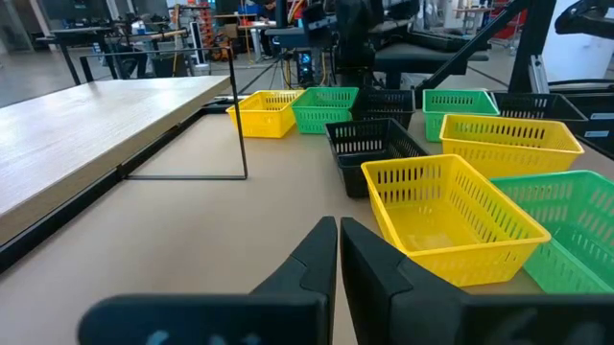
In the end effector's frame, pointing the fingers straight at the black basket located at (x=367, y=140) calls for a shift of 0.079 m to the right and 0.059 m down.
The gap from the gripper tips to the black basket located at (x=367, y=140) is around 0.391 m.
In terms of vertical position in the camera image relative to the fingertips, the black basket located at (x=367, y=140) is further up.
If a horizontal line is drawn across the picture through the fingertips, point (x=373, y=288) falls below it.
